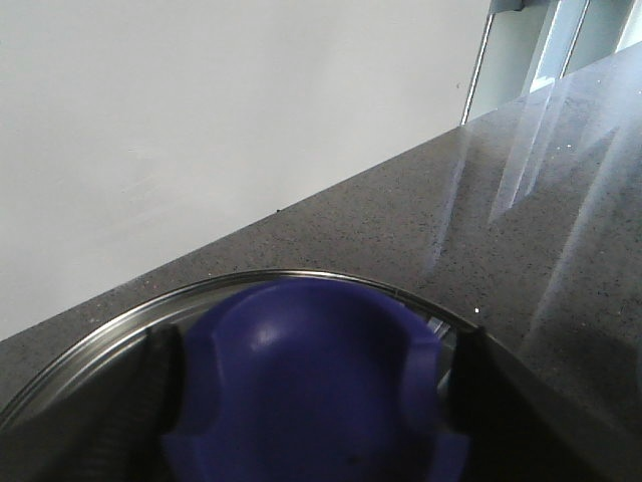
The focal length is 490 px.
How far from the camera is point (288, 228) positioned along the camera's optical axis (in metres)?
0.472

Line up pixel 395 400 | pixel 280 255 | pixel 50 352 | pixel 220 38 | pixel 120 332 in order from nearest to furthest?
pixel 395 400 → pixel 120 332 → pixel 50 352 → pixel 220 38 → pixel 280 255

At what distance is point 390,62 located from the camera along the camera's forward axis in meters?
0.523

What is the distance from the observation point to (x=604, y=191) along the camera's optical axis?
59.0 centimetres

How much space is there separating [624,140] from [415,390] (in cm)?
76.8

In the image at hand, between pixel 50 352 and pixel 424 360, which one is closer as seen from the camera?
pixel 424 360

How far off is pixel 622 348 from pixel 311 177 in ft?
1.006

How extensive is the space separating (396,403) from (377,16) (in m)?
0.448

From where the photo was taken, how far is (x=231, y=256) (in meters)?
0.429

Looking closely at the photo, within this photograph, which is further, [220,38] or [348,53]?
[348,53]

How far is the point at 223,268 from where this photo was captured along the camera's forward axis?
1.363ft

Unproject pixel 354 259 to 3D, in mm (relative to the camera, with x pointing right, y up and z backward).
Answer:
(30, -35, -443)

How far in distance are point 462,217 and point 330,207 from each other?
0.457ft

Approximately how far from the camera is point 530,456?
0.072m

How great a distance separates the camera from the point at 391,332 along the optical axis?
105 mm

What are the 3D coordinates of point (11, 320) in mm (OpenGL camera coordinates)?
(-208, -67, -335)

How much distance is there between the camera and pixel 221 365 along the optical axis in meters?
0.096

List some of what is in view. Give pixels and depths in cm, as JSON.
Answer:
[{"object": "blue knob", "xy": [310, 392], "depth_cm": 10.1}]
